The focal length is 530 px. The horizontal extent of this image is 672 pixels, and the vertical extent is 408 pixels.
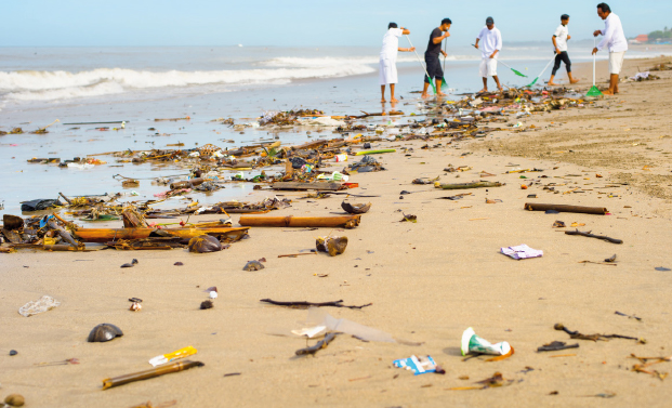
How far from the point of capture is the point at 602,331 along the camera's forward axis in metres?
2.31

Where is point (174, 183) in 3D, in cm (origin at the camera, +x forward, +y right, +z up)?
(609, -187, 24)

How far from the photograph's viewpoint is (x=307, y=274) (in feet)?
10.8

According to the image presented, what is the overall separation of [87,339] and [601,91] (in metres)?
14.0

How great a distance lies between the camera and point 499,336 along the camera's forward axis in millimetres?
2351

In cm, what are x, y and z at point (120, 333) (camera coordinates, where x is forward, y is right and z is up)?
(261, -107, -64)

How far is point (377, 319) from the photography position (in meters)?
2.59

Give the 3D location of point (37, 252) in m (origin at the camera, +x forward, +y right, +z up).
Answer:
(4.08, -2.31, -0.38)

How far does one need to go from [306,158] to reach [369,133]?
2.48 meters

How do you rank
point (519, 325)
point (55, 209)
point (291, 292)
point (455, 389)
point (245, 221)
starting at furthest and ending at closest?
point (55, 209), point (245, 221), point (291, 292), point (519, 325), point (455, 389)

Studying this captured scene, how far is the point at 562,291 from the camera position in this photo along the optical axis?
278 centimetres

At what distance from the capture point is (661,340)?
7.20ft

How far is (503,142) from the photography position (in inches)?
302

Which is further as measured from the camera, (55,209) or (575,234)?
(55,209)

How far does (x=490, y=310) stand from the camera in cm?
263

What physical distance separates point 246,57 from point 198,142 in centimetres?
3988

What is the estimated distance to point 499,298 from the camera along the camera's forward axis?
9.03ft

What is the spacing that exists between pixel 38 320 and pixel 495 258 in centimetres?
269

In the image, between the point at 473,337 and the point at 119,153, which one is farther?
the point at 119,153

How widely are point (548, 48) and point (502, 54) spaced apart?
99.7 feet

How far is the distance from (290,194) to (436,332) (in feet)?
11.1

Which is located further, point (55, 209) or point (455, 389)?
point (55, 209)

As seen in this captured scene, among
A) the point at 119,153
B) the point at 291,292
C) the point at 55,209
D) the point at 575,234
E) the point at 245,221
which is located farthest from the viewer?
the point at 119,153
